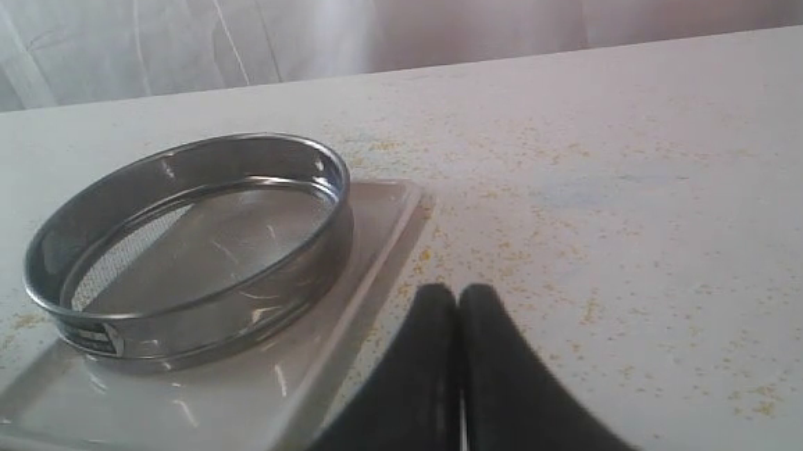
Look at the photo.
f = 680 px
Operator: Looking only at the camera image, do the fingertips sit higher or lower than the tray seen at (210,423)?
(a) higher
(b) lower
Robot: a
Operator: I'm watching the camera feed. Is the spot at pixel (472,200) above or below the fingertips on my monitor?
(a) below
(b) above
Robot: b
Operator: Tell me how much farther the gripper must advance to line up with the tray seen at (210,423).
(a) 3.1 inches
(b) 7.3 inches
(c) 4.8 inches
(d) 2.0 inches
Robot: b
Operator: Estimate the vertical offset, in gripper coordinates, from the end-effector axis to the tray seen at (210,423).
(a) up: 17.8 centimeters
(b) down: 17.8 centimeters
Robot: b
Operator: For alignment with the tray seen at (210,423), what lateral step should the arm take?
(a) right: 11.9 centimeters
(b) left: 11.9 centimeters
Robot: b
